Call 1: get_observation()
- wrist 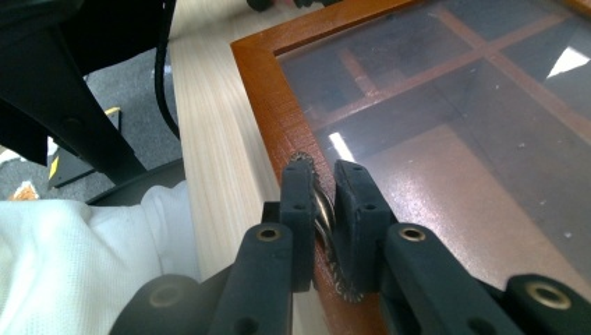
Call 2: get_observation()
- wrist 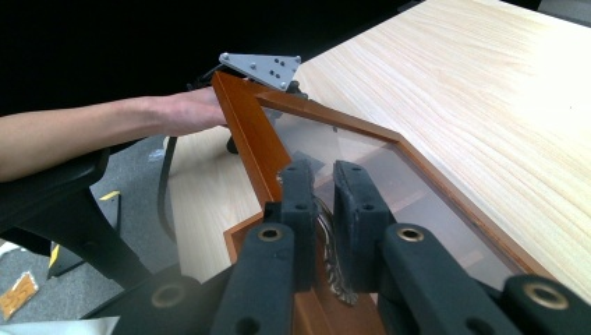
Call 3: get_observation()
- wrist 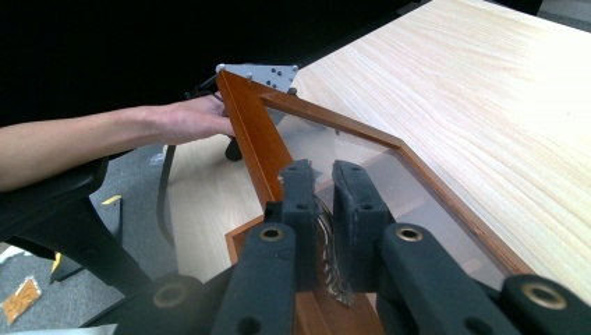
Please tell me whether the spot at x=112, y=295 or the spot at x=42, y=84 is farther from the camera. The spot at x=112, y=295
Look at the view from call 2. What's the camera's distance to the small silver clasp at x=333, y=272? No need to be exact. 10 cm
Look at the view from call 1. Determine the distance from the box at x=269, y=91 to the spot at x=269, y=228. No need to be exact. 13 cm
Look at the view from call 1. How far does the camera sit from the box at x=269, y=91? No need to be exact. 19 cm
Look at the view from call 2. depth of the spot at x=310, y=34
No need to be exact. 79 cm
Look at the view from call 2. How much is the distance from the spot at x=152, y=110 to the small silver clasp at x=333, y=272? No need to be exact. 33 cm
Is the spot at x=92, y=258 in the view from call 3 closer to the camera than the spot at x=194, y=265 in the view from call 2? Nope
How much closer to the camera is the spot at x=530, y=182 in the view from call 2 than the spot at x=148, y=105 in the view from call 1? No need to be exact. 116 cm
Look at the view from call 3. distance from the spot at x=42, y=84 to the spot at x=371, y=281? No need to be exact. 85 cm
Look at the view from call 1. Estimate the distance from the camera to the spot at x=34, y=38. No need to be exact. 30 cm
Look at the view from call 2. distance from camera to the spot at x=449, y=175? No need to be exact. 32 cm
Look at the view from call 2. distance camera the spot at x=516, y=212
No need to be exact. 28 cm
